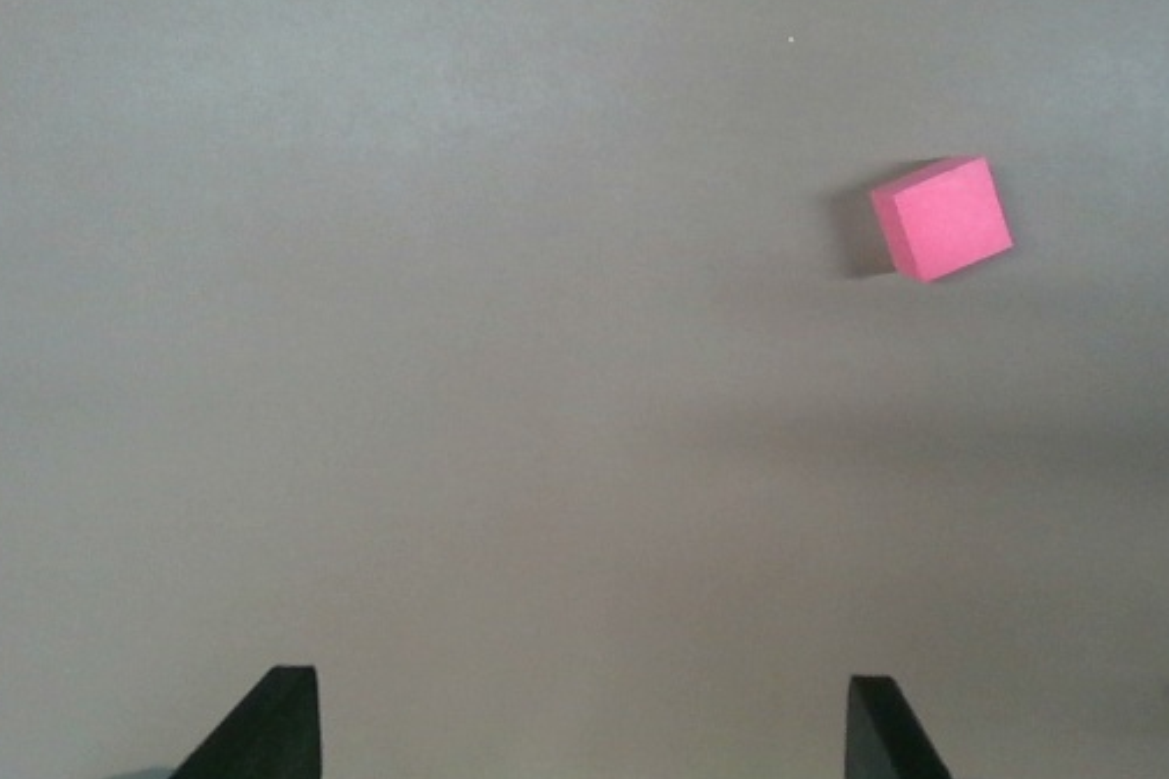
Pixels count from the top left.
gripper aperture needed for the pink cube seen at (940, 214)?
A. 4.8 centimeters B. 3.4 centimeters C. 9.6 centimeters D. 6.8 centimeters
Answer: D.
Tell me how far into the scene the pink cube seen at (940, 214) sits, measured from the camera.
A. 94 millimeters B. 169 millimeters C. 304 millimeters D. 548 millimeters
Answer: D.
